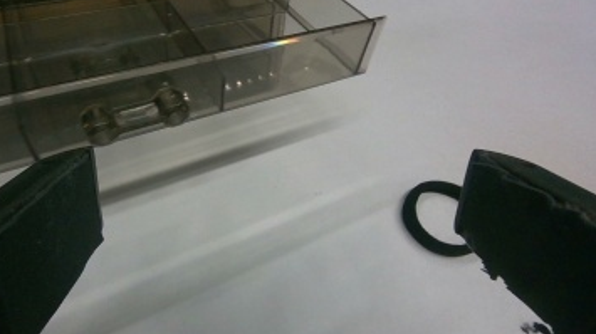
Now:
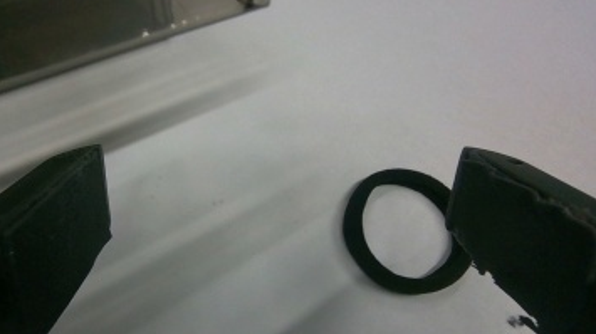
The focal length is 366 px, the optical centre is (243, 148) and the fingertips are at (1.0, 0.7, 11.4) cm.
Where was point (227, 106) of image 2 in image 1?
[317, 136]
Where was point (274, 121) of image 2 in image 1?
[351, 147]
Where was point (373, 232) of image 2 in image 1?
[424, 217]
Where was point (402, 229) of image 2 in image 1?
[443, 218]
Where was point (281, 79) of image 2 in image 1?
[354, 120]
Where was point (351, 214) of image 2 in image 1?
[407, 206]
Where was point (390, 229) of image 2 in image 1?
[435, 217]
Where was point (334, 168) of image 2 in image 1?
[395, 178]
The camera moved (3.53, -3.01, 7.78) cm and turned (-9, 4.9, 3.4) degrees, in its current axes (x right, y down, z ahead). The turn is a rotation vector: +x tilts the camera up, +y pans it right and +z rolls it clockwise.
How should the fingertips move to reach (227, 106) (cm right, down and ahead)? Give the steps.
Same point in image 1: (317, 136)
Lens distortion: small
With the camera's turn undone = (317, 136) rotated by (9, -4.9, -3.4) degrees = (283, 75)
Shift in x = 283 - 227 = 56 px
Pixels from centre = 283 - 243 = 40 px
Depth = (focal length · move right - pixels from centre · move ahead) / shift = (366 · 3.53 - 40 · 7.78) / 56 = (1291.98 - 311.2) / 56 = 980.78 / 56 = 17.5 cm
Right of the camera = (x - centre x) · depth / focal length = (227 - 243) · 17.5 / 366 = -0.8 cm
Down from the camera = (y - centre y) · depth / focal length = (106 - 148) · 17.5 / 366 = -2.0 cm
Offset = (right, down, depth) - fingertips = (-0.8, -2.0, 17.5) - (1.0, 0.7, 11.4) = (-1.8, -2.7, 6.1) cm
If I closed now, would that point be between the fingertips? no
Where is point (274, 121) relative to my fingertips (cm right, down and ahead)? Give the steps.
Same point in image 1: (351, 147)
Lens distortion: small
With the camera's turn undone = (351, 147) rotated by (9, -4.9, -3.4) degrees = (317, 84)
Shift in x = 317 - 274 = 43 px
Pixels from centre = 317 - 243 = 74 px
Depth = (focal length · move right - pixels from centre · move ahead) / shift = (366 · 3.53 - 74 · 7.78) / 43 = (1291.98 - 575.72) / 43 = 716.26 / 43 = 16.7 cm
Right of the camera = (x - centre x) · depth / focal length = (274 - 243) · 16.7 / 366 = 1.4 cm
Down from the camera = (y - centre y) · depth / focal length = (121 - 148) · 16.7 / 366 = -1.2 cm
Offset = (right, down, depth) - fingertips = (1.4, -1.2, 16.7) - (1.0, 0.7, 11.4) = (0.4, -1.9, 5.3) cm
If I closed now, would that point be between the fingertips? no
